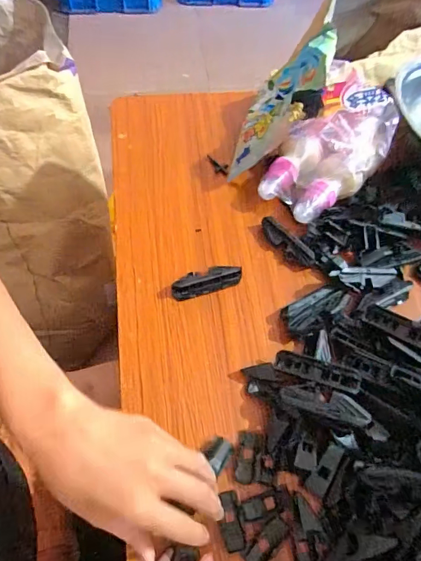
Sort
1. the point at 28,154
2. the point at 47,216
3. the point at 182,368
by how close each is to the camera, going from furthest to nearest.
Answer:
the point at 47,216 → the point at 28,154 → the point at 182,368

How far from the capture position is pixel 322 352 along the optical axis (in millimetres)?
374

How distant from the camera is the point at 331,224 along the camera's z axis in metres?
0.428

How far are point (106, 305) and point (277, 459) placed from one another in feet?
1.958

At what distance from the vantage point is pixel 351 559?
29.9 cm

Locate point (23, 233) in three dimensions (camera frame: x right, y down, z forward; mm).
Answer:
(-338, -85, 738)

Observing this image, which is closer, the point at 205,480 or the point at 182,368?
the point at 205,480

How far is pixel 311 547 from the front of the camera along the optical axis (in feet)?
1.020

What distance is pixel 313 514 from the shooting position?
0.321 meters

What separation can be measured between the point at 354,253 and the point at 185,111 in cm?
27.7

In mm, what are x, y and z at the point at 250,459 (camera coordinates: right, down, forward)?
(34, 151, 344)

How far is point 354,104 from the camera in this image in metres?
0.388

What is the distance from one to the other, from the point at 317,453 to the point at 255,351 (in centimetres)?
10.3

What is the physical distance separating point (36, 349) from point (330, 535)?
259 millimetres

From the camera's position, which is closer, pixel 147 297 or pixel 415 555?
pixel 415 555

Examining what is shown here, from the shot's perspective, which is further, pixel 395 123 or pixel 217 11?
pixel 217 11

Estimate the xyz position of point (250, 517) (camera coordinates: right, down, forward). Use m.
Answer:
(0.031, 0.188, 0.324)

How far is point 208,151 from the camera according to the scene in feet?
1.654

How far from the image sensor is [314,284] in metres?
0.427

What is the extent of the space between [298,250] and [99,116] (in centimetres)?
129.2

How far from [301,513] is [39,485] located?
26.7 centimetres

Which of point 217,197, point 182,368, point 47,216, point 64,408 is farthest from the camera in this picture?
point 47,216

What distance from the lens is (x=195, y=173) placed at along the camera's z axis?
48.4 cm
